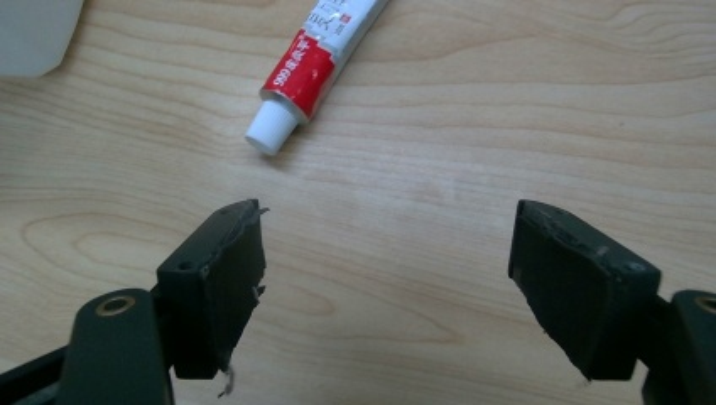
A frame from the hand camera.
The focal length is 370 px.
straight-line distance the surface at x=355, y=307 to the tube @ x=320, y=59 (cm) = 9.3
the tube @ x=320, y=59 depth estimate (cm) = 13.4
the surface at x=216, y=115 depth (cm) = 15.2
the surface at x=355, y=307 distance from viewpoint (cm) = 13.9
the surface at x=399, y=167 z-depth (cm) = 15.0
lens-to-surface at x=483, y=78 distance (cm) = 15.8
